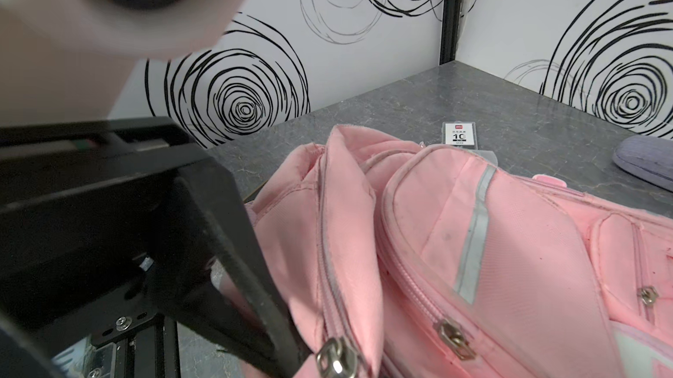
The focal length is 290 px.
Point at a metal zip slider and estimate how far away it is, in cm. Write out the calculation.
Position in the image: (336, 357)
Endpoints: (320, 349), (356, 373)
Span in the image = √((356 − 320)² + (373 − 349)²) = 43 px
Physical span ≈ 1.2 cm
Distance = focal length × physical span / span in the image = 290 × 1.2 / 43 = 8.1 cm
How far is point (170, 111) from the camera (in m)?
0.571
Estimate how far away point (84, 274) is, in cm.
10.0
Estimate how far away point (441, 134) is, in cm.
52.0
